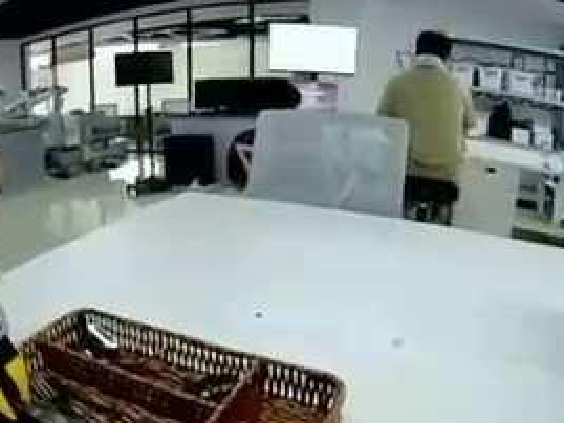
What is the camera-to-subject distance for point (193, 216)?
1.10m

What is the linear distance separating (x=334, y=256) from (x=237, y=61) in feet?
18.25

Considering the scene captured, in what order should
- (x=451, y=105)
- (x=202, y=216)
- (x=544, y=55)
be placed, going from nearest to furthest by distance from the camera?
(x=202, y=216) < (x=451, y=105) < (x=544, y=55)

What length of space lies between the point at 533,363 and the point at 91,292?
69.3cm

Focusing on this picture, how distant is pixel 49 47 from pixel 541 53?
663.5cm

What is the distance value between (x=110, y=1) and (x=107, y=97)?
146.9 cm

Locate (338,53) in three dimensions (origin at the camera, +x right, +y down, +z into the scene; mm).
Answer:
(433, -1170, 3114)

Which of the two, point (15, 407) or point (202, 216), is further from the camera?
point (202, 216)

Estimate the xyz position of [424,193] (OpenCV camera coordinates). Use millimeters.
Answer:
(779, -115, 2347)

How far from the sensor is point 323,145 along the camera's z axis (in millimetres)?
1243

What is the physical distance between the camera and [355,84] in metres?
5.49

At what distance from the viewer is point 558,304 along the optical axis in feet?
2.25

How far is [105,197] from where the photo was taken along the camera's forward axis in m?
4.41

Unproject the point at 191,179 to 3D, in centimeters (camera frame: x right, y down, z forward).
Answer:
(-97.6, -37.0, 480.4)

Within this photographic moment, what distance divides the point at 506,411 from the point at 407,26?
5445 mm

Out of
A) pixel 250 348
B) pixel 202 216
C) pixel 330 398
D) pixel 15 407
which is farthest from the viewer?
pixel 202 216

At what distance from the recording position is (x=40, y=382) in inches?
16.51

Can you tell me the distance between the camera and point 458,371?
0.51 metres

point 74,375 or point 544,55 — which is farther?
point 544,55

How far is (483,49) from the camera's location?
473.2 centimetres

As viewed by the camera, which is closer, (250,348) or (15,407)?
(15,407)

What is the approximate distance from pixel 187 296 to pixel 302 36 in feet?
9.35

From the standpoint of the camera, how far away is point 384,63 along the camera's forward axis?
208.44 inches
